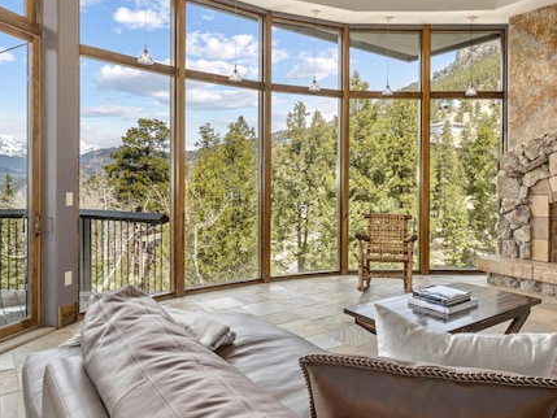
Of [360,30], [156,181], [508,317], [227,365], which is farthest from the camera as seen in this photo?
[360,30]

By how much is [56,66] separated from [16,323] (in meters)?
1.99

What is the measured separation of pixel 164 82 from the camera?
15.4 feet

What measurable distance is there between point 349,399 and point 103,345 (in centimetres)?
73

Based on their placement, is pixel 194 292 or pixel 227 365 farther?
pixel 194 292

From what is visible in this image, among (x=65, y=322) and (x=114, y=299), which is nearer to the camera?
(x=114, y=299)

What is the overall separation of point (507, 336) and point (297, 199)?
4472 mm

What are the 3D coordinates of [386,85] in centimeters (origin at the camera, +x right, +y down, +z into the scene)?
(136, -156, 571)

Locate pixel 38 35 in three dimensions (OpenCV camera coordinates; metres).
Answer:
(-1.85, -1.36, 3.83)

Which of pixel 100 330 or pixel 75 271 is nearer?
pixel 100 330

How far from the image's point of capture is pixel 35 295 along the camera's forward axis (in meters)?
3.90

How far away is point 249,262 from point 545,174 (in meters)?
3.52

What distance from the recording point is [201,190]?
500cm

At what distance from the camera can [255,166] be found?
5387 millimetres

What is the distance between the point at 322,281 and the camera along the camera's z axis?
18.0 feet

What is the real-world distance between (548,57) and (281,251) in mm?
3748

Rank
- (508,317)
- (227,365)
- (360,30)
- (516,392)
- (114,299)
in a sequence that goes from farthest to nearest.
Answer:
(360,30) → (508,317) → (114,299) → (227,365) → (516,392)

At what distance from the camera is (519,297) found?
9.86 feet

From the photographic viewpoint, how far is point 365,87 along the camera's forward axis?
226 inches

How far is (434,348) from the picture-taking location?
1219mm

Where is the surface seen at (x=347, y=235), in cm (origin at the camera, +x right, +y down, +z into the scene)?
(88, 33, 580)

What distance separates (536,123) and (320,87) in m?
2.56

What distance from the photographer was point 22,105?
3792mm
